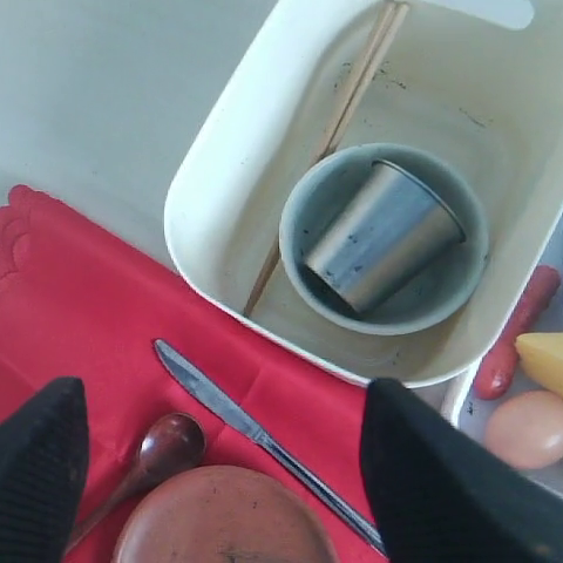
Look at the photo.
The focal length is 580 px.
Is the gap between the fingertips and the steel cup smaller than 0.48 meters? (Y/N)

Y

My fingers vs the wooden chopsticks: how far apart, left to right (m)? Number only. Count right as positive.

+0.096

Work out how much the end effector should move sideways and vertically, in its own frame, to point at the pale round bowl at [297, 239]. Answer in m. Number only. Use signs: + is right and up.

+0.052, -0.051

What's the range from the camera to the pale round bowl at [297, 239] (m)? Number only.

0.390

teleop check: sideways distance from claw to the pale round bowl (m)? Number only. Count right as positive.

+0.052

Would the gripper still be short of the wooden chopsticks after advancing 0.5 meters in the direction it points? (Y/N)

N

